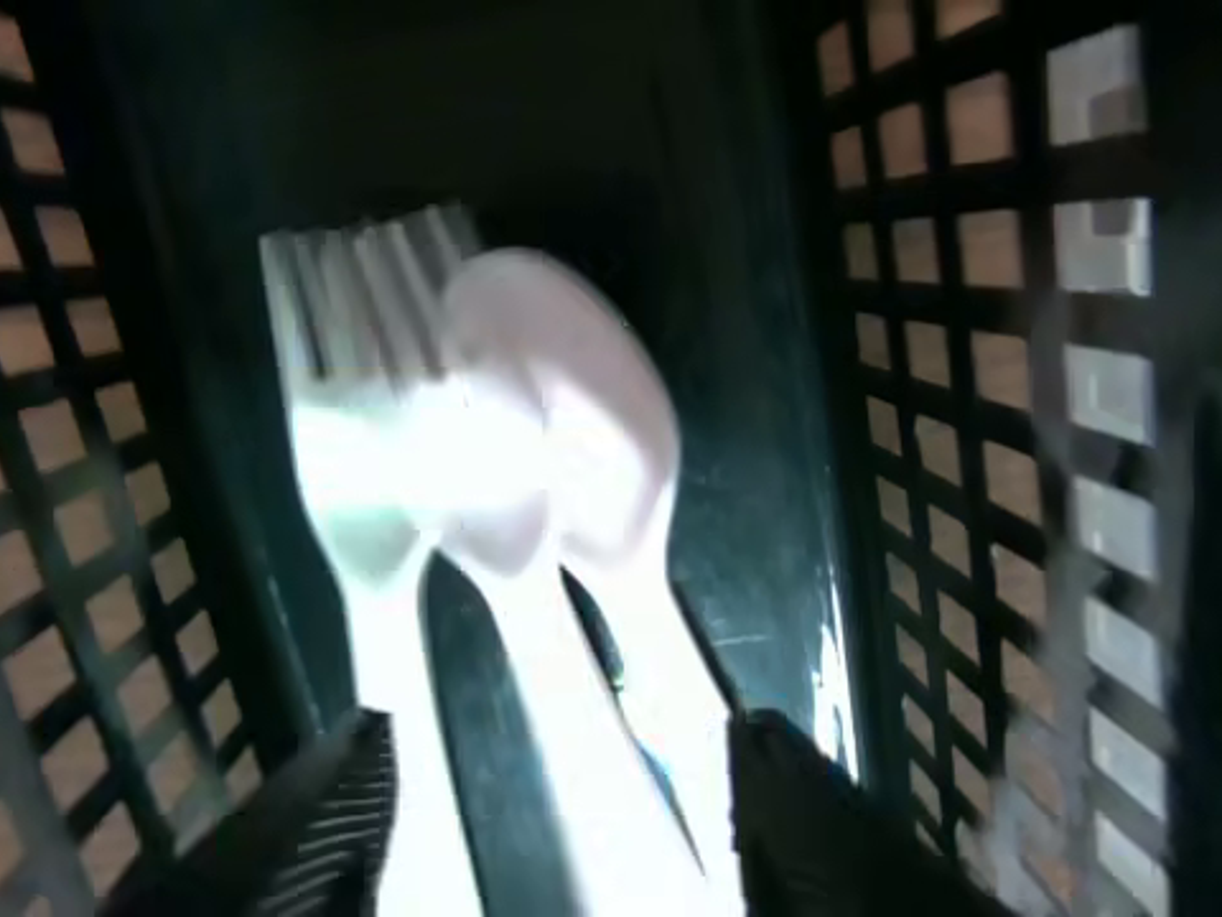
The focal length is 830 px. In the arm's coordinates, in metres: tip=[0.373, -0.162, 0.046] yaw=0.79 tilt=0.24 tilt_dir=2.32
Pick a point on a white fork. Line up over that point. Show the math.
White fork: pixel (342, 393)
Where the gripper would land: (541, 592)
Error right in the picture ≈ -0.030 m
Error up in the picture ≈ 0.035 m
Picture right, in the arm's axes = (cos(yaw), sin(yaw)) = (cos(0.79), sin(0.79)) = (0.704, 0.710)
Picture up, in the arm's axes = (-sin(yaw), cos(yaw)) = (-0.710, 0.704)
Move = error right × picture right + error up × picture up = -0.030 × (0.704, 0.710) + 0.035 × (-0.710, 0.704) = (-0.046, 0.003) m
Target = tip + move = (0.373, -0.162) + (-0.046, 0.003) = (0.327, -0.159) m
Length of the move = √((-0.046)² + 0.003²) = 0.046 m
Lined up before moving (within 0.02 m)? 0.046 ≥ 0.02, so no
